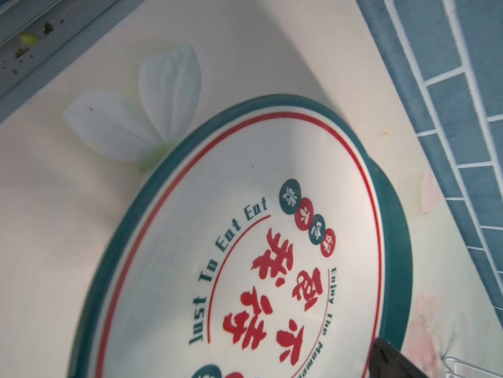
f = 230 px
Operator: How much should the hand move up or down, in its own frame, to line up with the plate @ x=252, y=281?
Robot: down 2.1 cm
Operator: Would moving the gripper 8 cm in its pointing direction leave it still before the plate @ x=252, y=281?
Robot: nope
